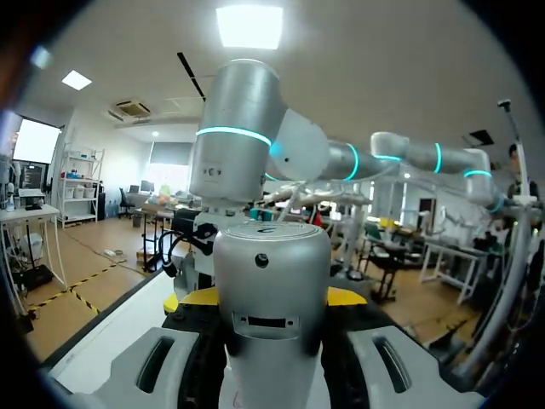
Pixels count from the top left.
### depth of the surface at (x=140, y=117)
2.88 metres

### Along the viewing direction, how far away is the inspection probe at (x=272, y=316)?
0.06 metres

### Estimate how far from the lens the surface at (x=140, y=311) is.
0.24 metres

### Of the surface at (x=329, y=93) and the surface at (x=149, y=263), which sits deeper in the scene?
the surface at (x=329, y=93)

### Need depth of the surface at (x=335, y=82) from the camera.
1.79 metres

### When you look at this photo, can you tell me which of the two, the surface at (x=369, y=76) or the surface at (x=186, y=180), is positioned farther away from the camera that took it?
the surface at (x=186, y=180)

